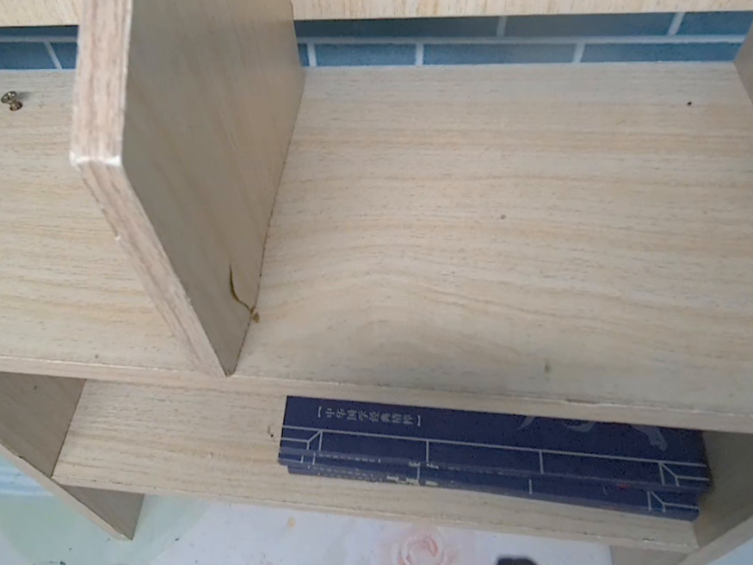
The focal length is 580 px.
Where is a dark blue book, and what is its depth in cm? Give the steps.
Position in the image: (333, 431)
Edges: (282, 428), (706, 463)
Size in the image = sqrt((706 - 282)**2 + (463 - 428)**2) = 425 px
Actual size ~ 18.9 cm
Depth = focal length * actual size / size in the image = 580 * 18.9 / 425 = 25.8 cm
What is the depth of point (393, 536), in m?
0.39
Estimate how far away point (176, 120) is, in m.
0.14
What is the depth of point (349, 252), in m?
0.21
